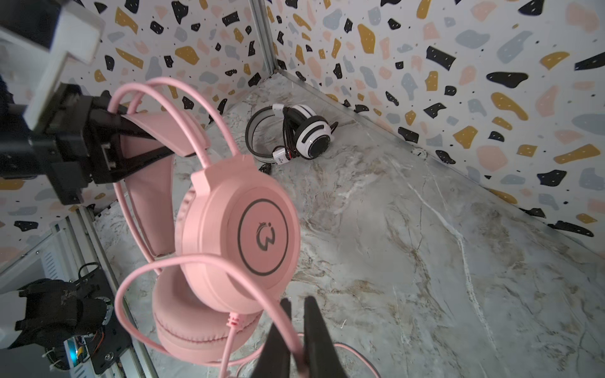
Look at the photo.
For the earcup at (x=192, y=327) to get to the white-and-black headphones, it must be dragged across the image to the right.
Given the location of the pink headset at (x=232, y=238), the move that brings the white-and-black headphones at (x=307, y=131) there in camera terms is 7cm to the left, 15cm down and 35cm back.
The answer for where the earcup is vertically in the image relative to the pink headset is down.
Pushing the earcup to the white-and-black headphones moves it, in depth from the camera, farther
